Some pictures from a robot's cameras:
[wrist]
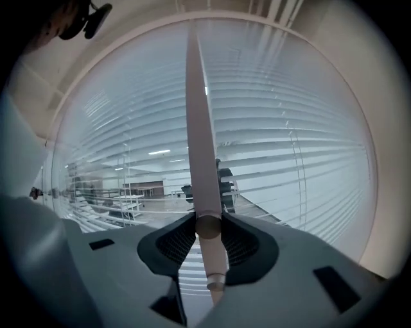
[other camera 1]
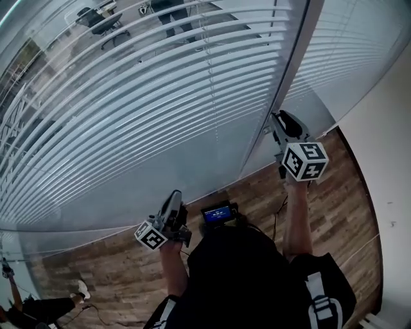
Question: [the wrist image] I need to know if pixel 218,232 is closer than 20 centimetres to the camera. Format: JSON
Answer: {"answer": true}

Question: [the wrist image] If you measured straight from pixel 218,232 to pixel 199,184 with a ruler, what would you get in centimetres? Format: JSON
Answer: {"answer_cm": 6}

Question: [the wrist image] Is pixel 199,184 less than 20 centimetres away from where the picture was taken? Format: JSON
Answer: {"answer": true}

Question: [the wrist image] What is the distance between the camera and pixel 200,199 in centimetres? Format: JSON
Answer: {"answer_cm": 11}

